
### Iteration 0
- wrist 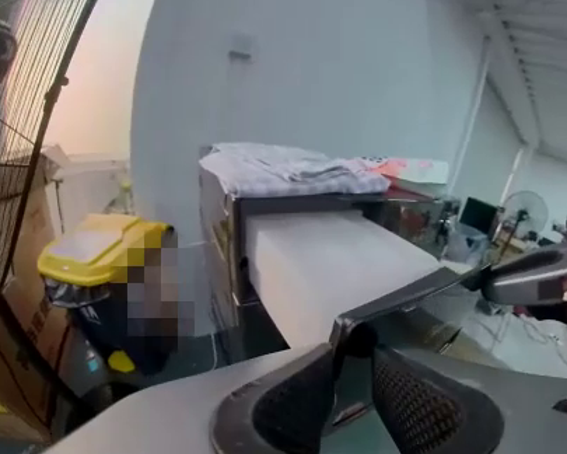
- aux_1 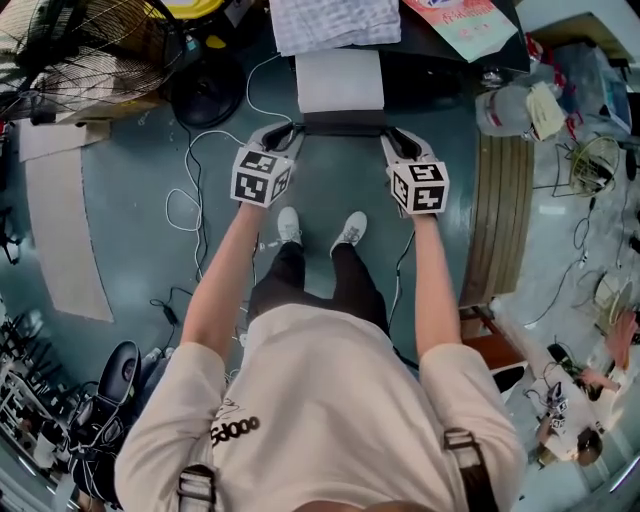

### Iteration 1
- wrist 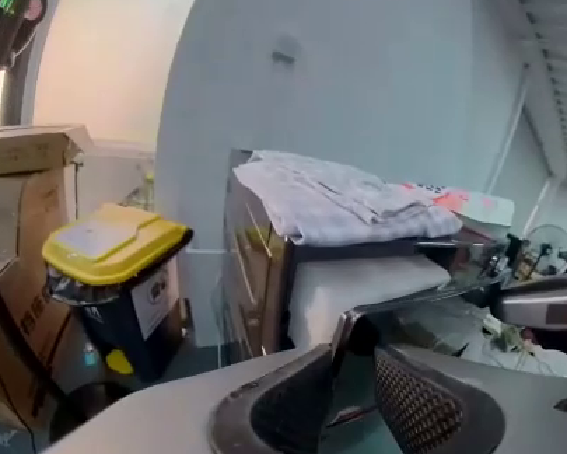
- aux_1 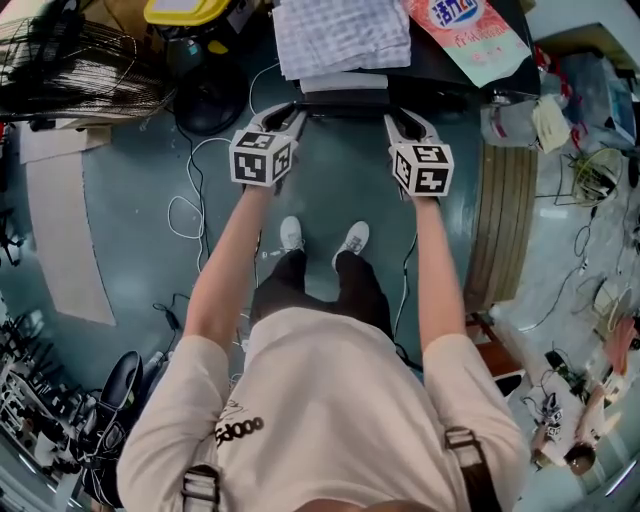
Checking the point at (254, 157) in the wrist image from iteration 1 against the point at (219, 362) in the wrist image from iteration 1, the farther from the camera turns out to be the point at (219, 362) in the wrist image from iteration 1.
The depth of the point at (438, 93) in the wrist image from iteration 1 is 0.87 m.
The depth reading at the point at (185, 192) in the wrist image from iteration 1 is 0.80 m.
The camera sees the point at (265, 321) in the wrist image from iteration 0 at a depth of 0.27 m.
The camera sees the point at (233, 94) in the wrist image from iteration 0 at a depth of 0.80 m.
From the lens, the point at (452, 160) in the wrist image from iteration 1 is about 1.10 m away.
